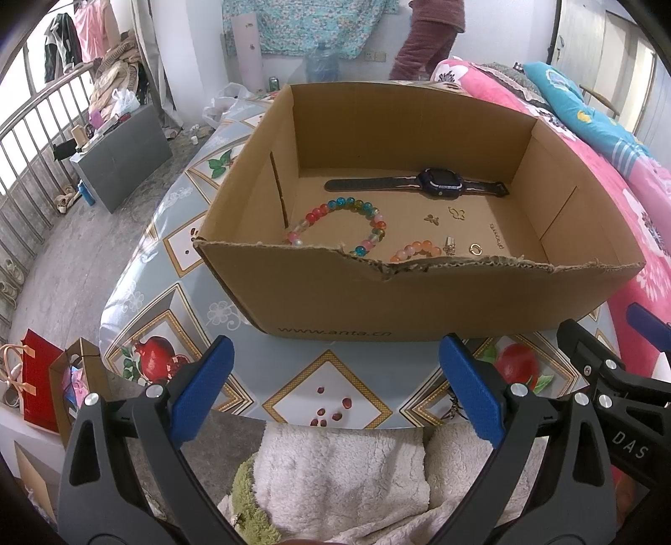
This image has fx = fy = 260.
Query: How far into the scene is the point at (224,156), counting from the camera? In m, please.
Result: 0.336 m
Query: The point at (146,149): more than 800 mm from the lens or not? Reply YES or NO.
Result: YES
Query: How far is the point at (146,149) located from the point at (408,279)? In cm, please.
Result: 163.6 cm
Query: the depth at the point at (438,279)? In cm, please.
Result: 10.1 cm
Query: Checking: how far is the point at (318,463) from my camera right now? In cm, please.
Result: 15.9 cm
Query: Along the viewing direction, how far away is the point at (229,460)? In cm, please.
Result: 50.3 cm
